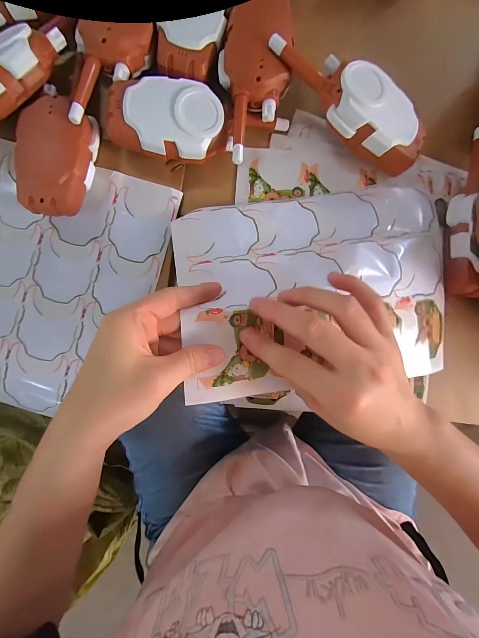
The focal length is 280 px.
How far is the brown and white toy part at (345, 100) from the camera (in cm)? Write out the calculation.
Endpoints: (277, 33), (400, 174)
Real size: about 17.9 cm
Size in the image = sqrt((400 - 277)^2 + (174 - 33)^2) = 187 px
Depth = focal length * real size / size in the image = 280 * 17.9 / 187 = 26.8 cm
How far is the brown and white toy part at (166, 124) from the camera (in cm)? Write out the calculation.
Endpoints: (106, 120), (225, 120)
Real size: about 11.3 cm
Size in the image = 225 - 106 = 119 px
Depth = focal length * real size / size in the image = 280 * 11.3 / 119 = 26.6 cm
